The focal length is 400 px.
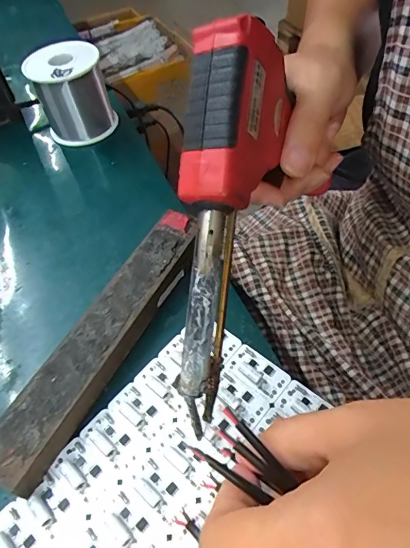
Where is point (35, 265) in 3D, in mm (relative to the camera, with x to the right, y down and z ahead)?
(-124, -6, 291)

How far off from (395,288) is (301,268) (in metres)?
0.072

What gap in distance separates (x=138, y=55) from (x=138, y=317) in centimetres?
116.7

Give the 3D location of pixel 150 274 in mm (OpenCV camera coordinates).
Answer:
(-35, 0, 253)

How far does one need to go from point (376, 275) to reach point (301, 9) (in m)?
1.673

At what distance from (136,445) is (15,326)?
11.5 cm

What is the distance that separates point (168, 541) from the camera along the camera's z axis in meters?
0.181

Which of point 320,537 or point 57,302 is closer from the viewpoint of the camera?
point 320,537

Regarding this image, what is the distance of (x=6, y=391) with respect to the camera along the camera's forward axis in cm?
23.4

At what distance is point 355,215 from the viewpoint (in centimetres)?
35.3

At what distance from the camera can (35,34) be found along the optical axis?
648 mm

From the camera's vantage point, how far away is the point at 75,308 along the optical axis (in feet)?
0.875

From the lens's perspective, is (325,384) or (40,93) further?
(40,93)

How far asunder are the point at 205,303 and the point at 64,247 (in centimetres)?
16.8

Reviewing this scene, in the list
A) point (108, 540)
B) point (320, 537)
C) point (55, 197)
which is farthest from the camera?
point (55, 197)

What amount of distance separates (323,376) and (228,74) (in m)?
0.225

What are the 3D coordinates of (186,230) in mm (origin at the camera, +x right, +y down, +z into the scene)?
(-13, -30, 275)

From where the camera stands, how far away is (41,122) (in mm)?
412

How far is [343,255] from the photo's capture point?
1.139 ft

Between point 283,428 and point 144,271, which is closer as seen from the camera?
point 283,428

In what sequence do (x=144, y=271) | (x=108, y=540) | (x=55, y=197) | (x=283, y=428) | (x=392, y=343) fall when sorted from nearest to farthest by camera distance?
(x=283, y=428) → (x=108, y=540) → (x=144, y=271) → (x=392, y=343) → (x=55, y=197)

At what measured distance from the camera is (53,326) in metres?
0.261

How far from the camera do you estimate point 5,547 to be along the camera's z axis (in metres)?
0.181
